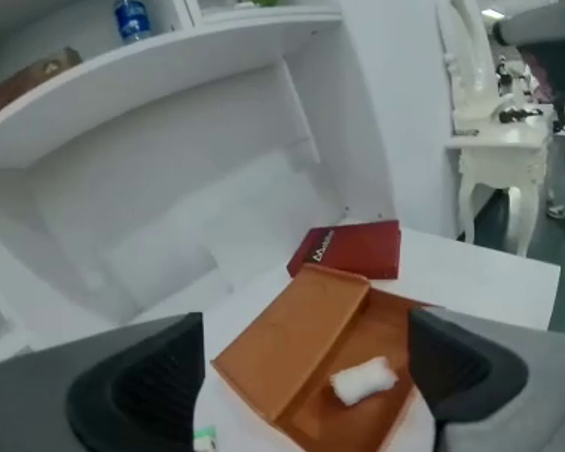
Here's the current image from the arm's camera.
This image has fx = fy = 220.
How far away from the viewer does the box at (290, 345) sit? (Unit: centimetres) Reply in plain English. I'd estimate 30cm.
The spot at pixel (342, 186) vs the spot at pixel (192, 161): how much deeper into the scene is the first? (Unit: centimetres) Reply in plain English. by 12cm
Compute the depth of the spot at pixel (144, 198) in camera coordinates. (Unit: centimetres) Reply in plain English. It's roughly 49cm from the lens.
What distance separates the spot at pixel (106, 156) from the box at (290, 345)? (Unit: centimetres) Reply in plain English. Around 53cm, point to point.
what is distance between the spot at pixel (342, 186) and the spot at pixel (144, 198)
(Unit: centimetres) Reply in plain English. They're about 52cm apart.
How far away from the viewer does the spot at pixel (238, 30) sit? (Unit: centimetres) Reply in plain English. I'd say 28cm.
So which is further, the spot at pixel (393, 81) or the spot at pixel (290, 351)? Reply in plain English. My answer is the spot at pixel (393, 81).
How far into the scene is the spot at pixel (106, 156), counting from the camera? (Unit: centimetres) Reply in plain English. Its depth is about 43cm.
